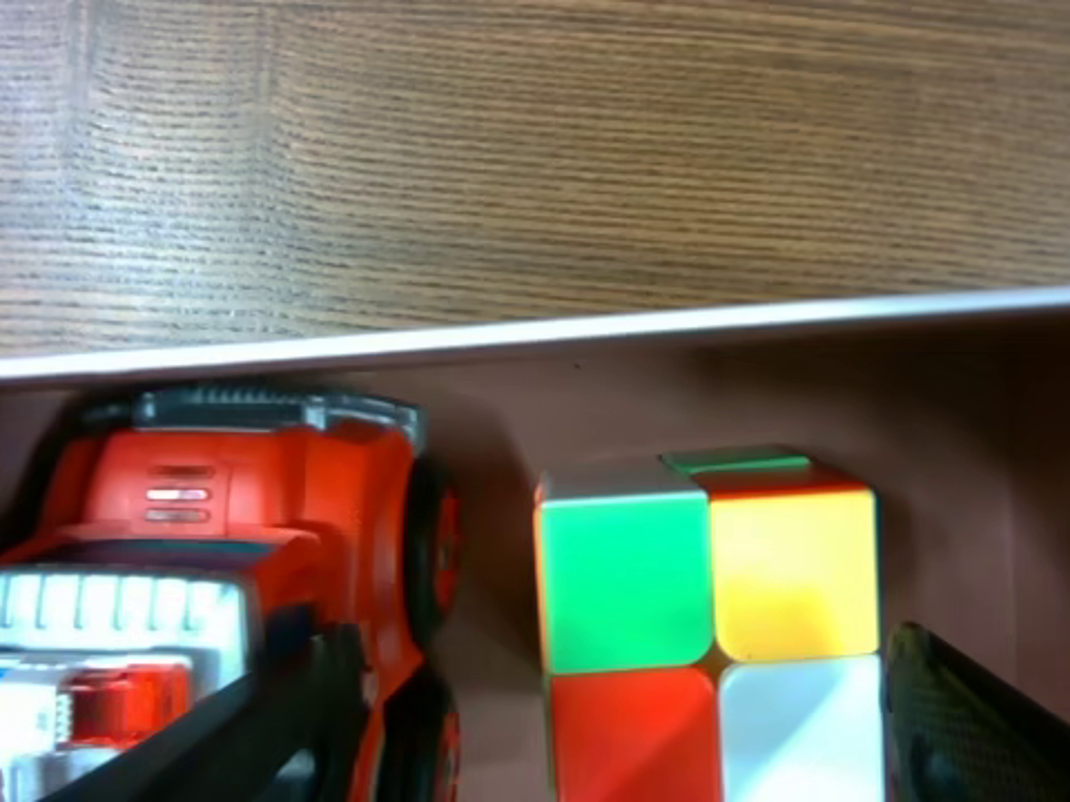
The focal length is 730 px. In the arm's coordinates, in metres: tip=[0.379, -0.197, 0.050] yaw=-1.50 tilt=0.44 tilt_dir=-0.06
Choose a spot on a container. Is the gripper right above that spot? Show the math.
Container: pixel (1059, 433)
Spot straight below the gripper: (619, 644)
Error right in the image ≈ 0.095 m
Error up in the image ≈ 0.027 m
Image right, in the arm's axes = (cos(yaw), sin(yaw)) = (cos(-1.50), sin(-1.50)) = (0.071, -0.997)
Image up, in the arm's axes = (-sin(yaw), cos(yaw)) = (0.997, 0.071)
Move = error right × image right + error up × image up = 0.095 × (0.071, -0.997) + 0.027 × (0.997, 0.071) = (0.034, -0.093) m
Target = tip + move = (0.379, -0.197) + (0.034, -0.093) = (0.413, -0.290) m
Distance to move = √(0.034² + (-0.093)²) = 0.099 m
Lined up (within 0.02 m)? 0.099 ≥ 0.02, so no
